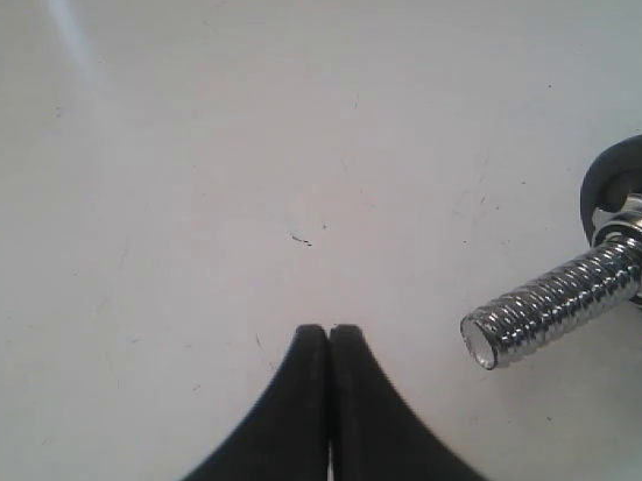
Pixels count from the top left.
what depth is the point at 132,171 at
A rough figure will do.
About 15 in
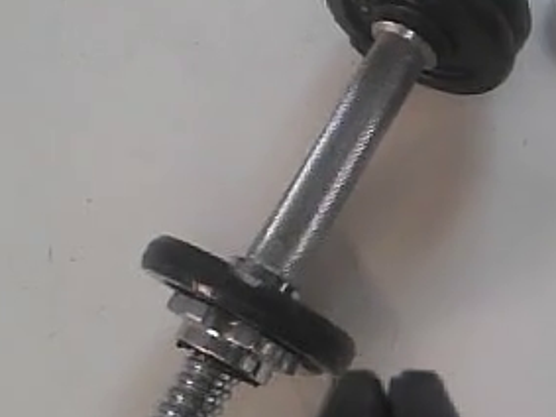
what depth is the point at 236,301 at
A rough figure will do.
About 14 in
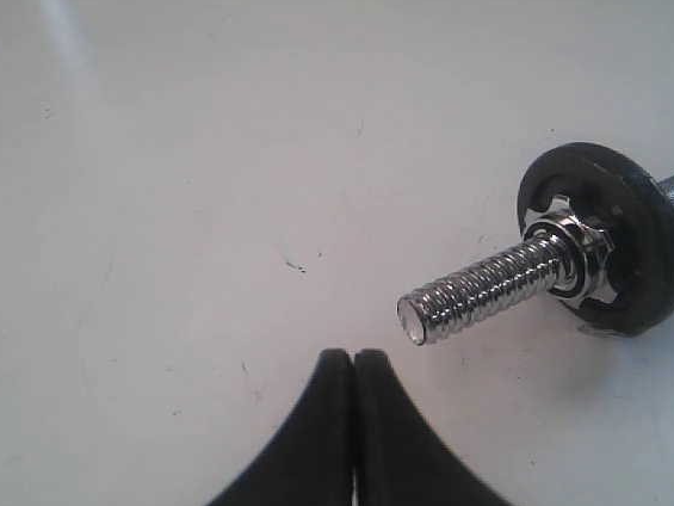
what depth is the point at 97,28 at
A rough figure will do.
About 22 in
